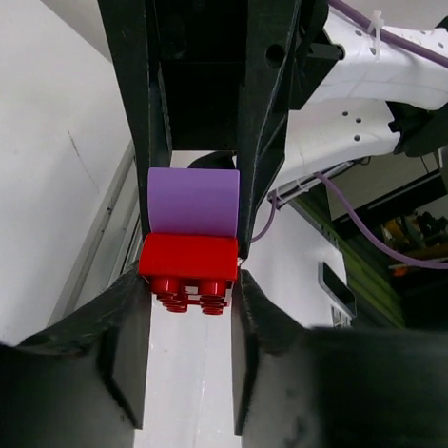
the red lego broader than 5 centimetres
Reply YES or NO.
NO
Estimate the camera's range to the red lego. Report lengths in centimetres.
I'd say 12.5 centimetres.
